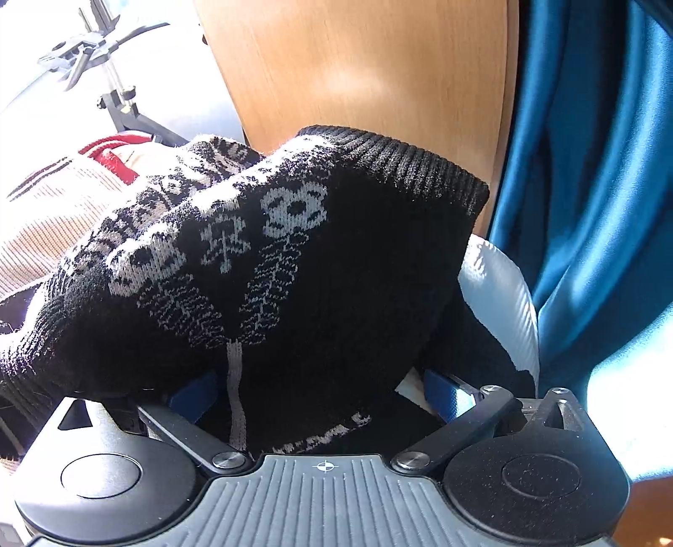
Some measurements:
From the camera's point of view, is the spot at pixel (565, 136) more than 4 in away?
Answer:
yes
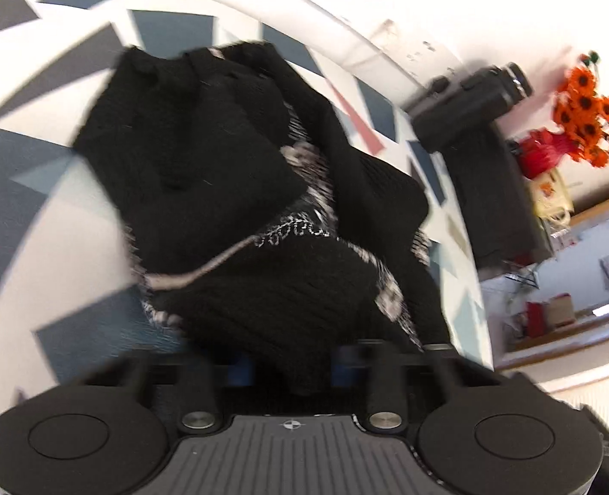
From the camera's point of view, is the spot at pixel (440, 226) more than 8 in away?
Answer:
yes
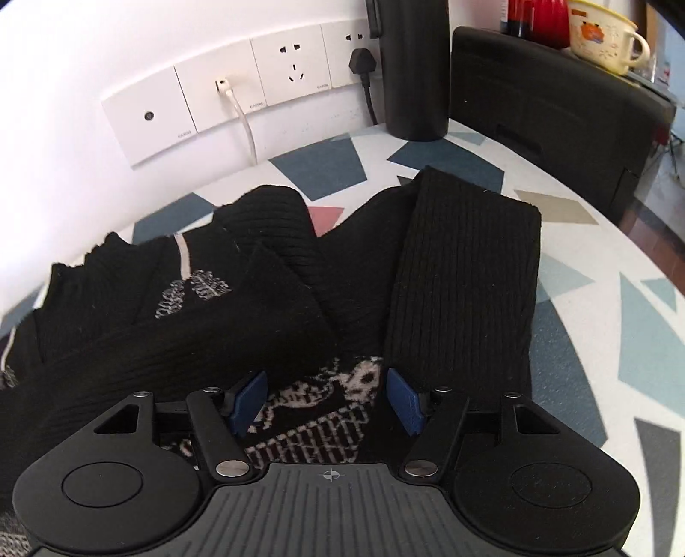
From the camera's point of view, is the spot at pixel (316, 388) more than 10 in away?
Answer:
no
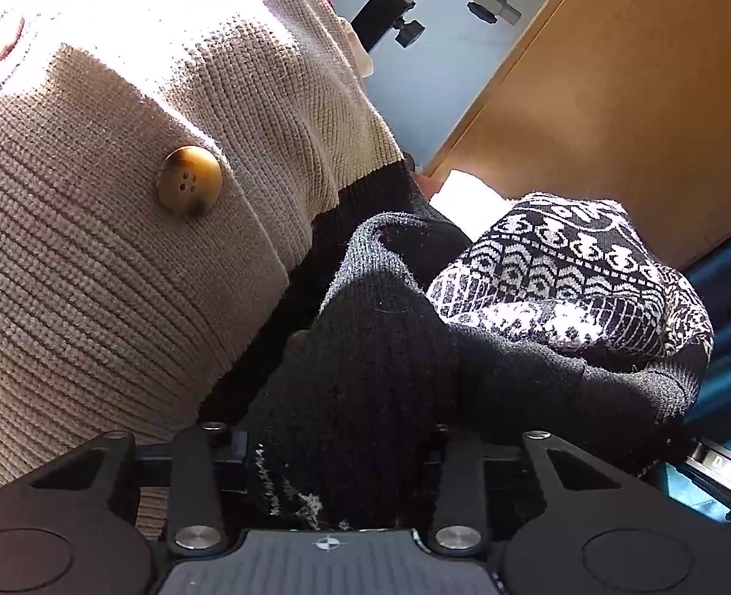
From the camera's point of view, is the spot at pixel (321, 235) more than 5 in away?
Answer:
yes
